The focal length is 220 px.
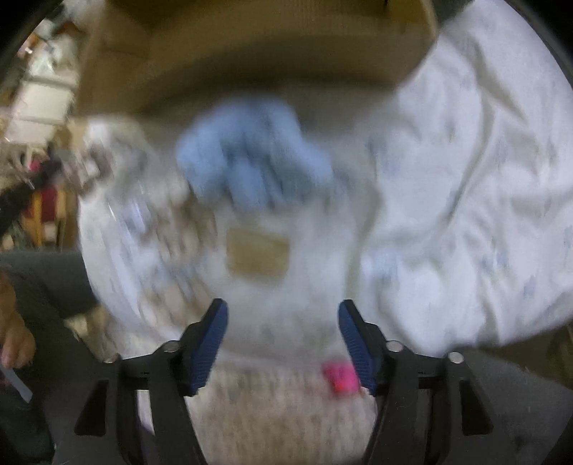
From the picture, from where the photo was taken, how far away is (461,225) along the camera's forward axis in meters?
0.121

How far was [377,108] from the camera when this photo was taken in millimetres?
130

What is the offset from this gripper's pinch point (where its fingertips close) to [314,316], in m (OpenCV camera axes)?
(0.021, 0.014, 0.028)

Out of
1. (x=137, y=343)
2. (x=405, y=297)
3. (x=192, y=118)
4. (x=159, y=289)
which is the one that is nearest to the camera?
(x=405, y=297)

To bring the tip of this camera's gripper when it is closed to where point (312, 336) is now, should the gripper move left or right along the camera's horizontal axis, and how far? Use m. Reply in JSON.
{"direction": "right", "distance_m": 0.020}

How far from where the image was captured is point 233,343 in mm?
183

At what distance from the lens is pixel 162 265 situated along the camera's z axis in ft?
0.622

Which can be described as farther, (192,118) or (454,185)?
(192,118)

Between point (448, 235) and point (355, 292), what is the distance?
0.080 m

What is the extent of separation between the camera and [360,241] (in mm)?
145

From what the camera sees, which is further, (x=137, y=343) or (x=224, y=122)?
(x=137, y=343)

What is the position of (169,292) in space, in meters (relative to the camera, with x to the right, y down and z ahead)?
(-0.112, 0.043, 0.191)

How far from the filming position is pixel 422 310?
133mm

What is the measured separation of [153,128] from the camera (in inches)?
7.17

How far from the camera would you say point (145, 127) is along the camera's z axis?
0.611ft

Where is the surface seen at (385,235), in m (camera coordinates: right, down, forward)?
(0.060, -0.008, 0.122)

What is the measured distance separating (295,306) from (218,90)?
0.634 ft

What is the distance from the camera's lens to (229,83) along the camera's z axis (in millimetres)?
133

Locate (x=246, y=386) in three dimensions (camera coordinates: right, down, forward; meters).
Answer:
(-0.040, 0.142, 0.193)

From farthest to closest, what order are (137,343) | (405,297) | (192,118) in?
(137,343), (192,118), (405,297)

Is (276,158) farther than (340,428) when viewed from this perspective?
No

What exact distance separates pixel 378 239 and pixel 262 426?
0.233 m

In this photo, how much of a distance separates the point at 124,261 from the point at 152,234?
6.1cm

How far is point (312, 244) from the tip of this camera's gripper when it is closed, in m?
0.050

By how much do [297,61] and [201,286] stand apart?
18.5 cm

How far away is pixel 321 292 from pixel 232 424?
0.682 feet

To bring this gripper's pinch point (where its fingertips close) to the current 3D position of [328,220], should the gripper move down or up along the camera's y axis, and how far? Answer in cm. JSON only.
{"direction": "up", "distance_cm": 5.5}
